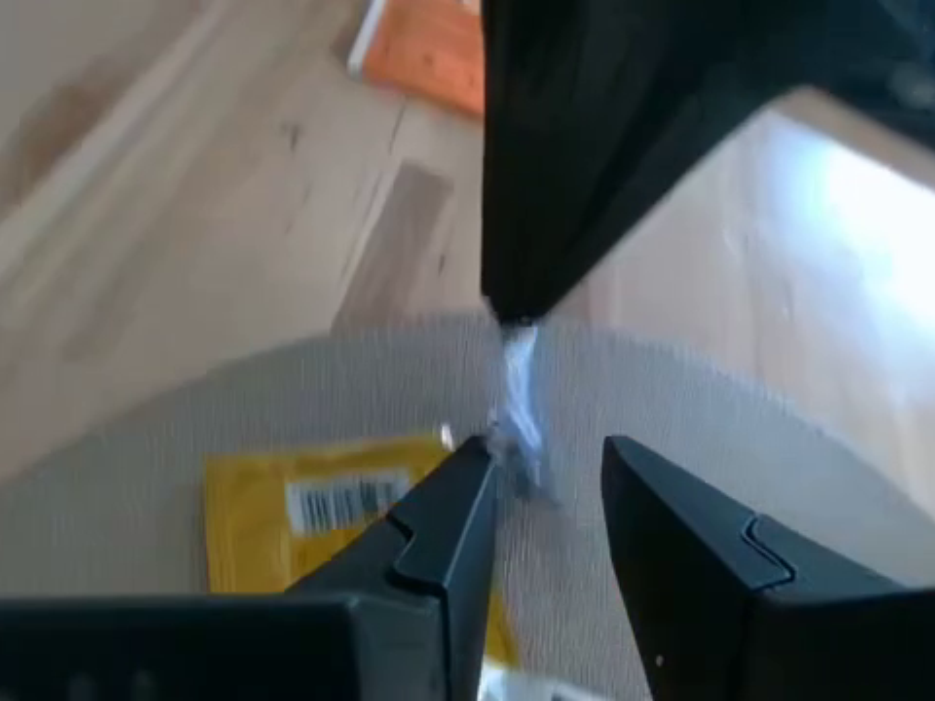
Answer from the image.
lateral/vertical alignment correction for the yellow sachet at (324, 516)
(Unit: centimetres) Digits only. Use signs: + is right and up.
Answer: (-5.0, -3.1)
Tell me the distance from the camera to the yellow sachet at (324, 516). (Unit: centimetres) Digits only.
Answer: 14.5
